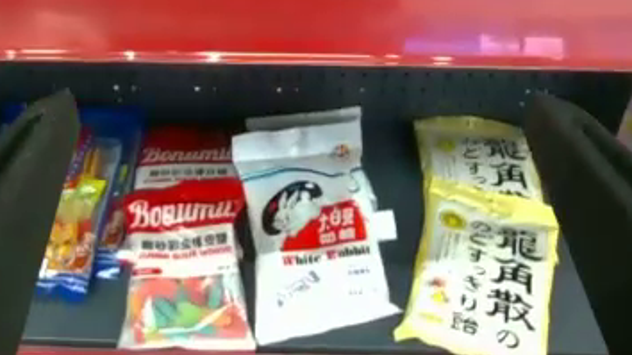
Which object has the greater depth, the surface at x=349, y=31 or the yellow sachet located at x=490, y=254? yellow sachet located at x=490, y=254
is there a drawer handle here No
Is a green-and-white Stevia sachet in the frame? No
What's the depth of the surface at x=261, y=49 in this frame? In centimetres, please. 23.6
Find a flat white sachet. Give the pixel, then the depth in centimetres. x=307, y=247, 57.9 centimetres
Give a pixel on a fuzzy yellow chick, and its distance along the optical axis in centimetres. Not in this picture
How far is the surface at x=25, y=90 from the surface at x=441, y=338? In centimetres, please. 52.8
